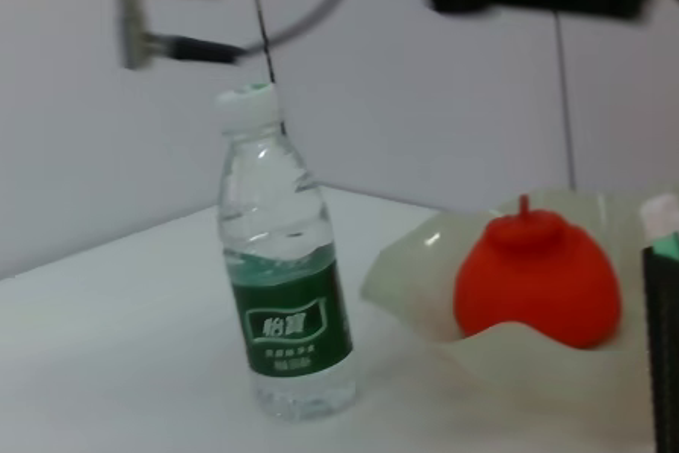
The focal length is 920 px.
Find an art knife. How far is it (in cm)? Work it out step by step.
Position in the image: (667, 221)
Endpoints: (659, 194), (674, 258)
Size in the image = sqrt((674 - 659)^2 + (258 - 194)^2) = 66 px
True size ≈ 2.5 cm
Depth = focal length * true size / size in the image = 920 * 2.5 / 66 = 34.8 cm
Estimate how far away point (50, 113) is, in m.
0.894
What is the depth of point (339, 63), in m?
0.861
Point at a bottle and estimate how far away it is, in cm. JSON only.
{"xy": [287, 291], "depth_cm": 47.7}
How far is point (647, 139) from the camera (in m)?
0.590
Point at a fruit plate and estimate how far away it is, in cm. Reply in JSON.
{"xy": [407, 277], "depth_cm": 54.8}
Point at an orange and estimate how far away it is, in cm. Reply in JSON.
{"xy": [535, 277], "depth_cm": 49.3}
